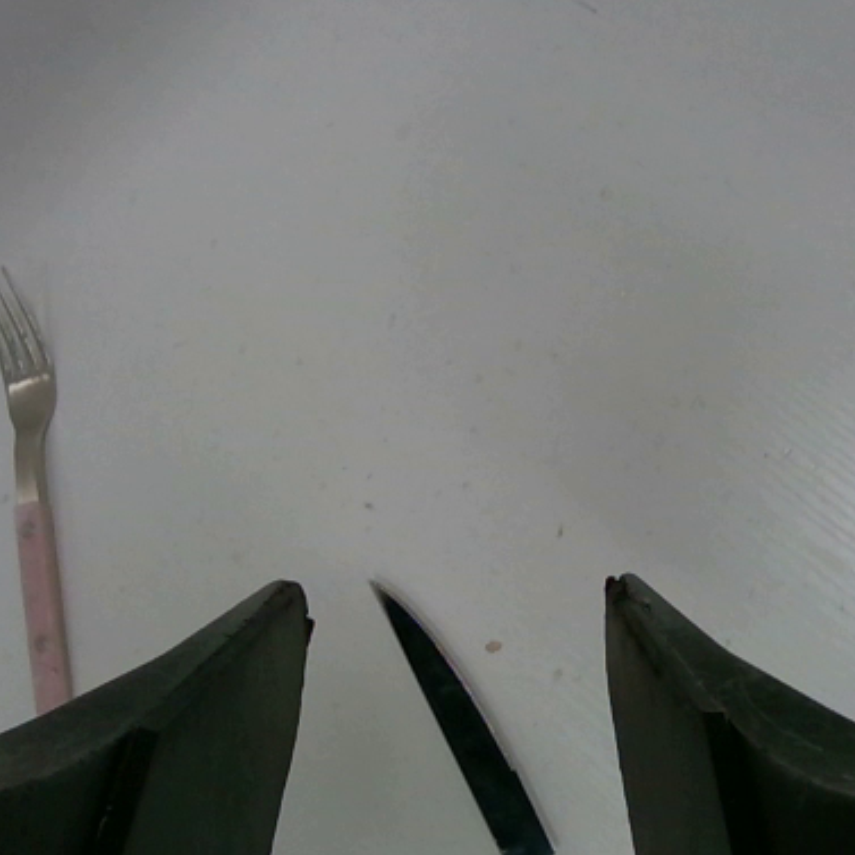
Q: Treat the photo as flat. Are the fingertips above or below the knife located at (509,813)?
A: Above.
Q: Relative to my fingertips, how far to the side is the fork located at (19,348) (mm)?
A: Left 195 millimetres.
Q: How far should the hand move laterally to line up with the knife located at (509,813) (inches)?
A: Right 0.5 inches.
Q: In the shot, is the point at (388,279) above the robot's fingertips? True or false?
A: True.
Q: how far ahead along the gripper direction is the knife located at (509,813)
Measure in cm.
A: 2.7 centimetres.
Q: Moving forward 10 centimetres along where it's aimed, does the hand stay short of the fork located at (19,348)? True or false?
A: True.
